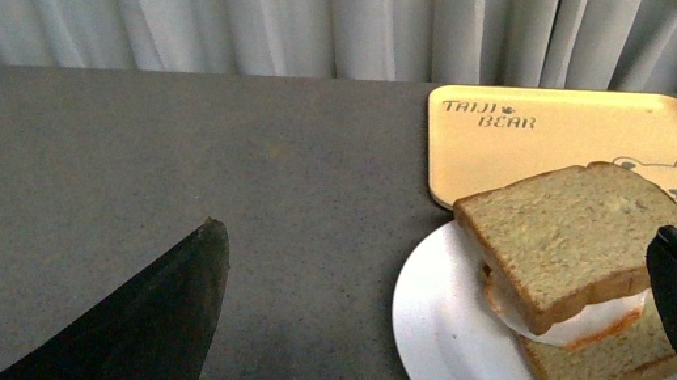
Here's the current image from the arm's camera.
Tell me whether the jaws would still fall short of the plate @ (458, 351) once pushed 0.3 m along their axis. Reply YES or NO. NO
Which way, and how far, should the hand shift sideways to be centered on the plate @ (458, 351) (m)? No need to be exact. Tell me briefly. For the plate @ (458, 351): 0.04 m right.
